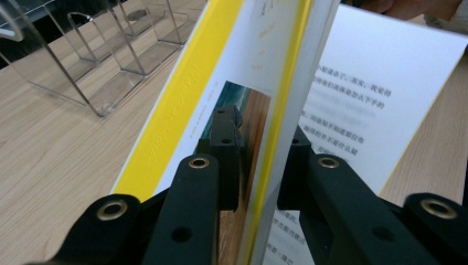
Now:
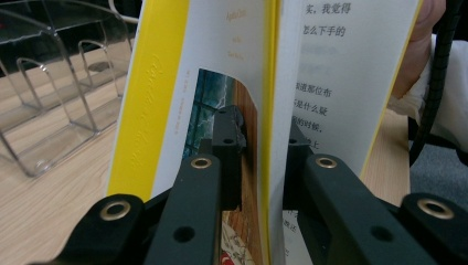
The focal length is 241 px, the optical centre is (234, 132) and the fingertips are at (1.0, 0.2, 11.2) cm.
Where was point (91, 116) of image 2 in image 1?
[138, 61]
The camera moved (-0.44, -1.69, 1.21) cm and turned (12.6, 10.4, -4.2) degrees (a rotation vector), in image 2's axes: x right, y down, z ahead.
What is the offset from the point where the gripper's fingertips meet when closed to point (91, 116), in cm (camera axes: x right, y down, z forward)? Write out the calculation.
Same point in image 1: (138, 61)
Lens distortion: small
Without the rotation = (138, 61) rotated by (-12.6, -10.4, 4.2) degrees = (92, 103)
Shift in y = 103 − 116 = -13 px
Pixels from centre = 103 − 132 = -29 px
Depth = (focal length × move down − pixels from centre × move ahead) / shift = (241 × (-1.69) − (-29) × 1.21) / (-13) = (-407.29 − (-35.09)) / (-13) = -372.2 / (-13) = 28.6 cm
Right of the camera ≈ -17.2 cm
Down from the camera ≈ -2.0 cm
From the fingertips = (right, down, depth) − fingertips = (-17.2, -2.0, 28.6) − (1.0, 0.2, 11.2) = (-18.2, -2.2, 17.4) cm
If I closed now, would that point be between the fingertips? no
